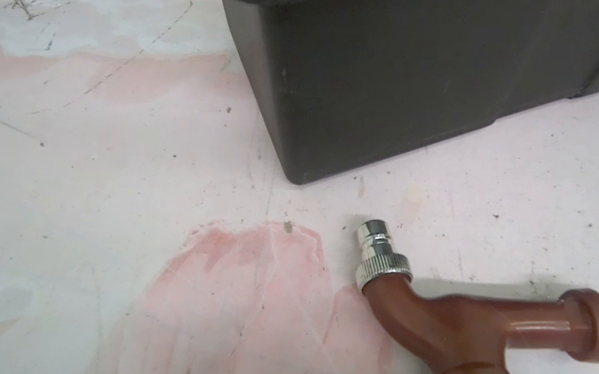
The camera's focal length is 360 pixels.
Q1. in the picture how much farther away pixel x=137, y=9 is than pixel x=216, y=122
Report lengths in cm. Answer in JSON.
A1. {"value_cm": 7.3}

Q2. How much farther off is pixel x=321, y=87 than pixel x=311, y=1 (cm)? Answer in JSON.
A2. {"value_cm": 2.8}

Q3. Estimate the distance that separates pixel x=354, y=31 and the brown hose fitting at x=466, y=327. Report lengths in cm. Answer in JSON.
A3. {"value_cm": 10.6}

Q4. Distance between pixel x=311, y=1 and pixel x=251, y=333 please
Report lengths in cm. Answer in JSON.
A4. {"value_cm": 11.9}

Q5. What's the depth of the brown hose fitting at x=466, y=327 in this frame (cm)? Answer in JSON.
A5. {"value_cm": 12.3}

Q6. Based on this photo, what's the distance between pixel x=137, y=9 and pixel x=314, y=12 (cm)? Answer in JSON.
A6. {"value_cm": 23.4}

